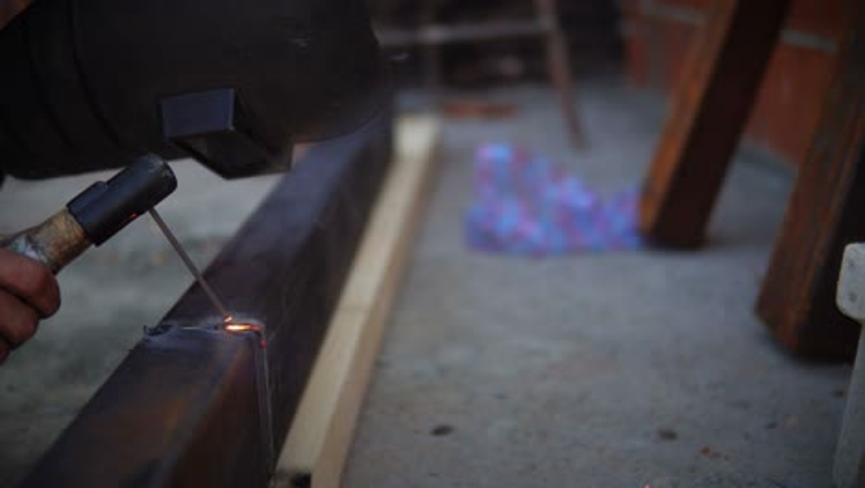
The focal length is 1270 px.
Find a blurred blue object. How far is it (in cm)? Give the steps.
Position in the image: (544, 207)
Edges: (474, 191), (638, 233)
Size in the image = sqrt((638 - 474)**2 + (233 - 191)**2) = 169 px
True size ~ 35.0 cm
Distance from the camera = focal length * true size / size in the image = 1270 * 35.0 / 169 = 263.0 cm
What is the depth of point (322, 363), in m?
1.93
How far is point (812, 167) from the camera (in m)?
2.01
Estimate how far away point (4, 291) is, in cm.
159.8
